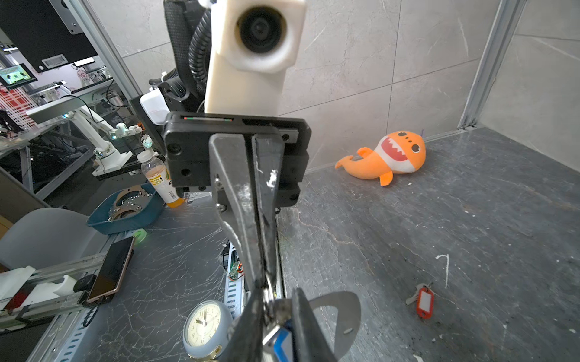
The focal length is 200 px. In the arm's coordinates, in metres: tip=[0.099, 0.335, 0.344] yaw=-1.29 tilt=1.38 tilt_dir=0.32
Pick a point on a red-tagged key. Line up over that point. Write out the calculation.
Red-tagged key: at (426, 298)
Where the gripper would land: (274, 297)
Error right in the image ≈ 0.206 m
Error up in the image ≈ 0.116 m
Image right, in the arm's axes = (cos(yaw), sin(yaw)) = (cos(-1.29), sin(-1.29)) = (0.277, -0.961)
Image up, in the arm's axes = (-sin(yaw), cos(yaw)) = (0.961, 0.277)
Move = error right * image right + error up * image up = 0.206 * (0.277, -0.961) + 0.116 * (0.961, 0.277) = (0.169, -0.166) m
Target = tip + move = (0.099, 0.335) + (0.169, -0.166) = (0.268, 0.169) m
Length of the move = sqrt(0.169^2 + (-0.166)^2) = 0.237 m
Lined up before the move (within 0.02 m)? 0.237 >= 0.02, so no
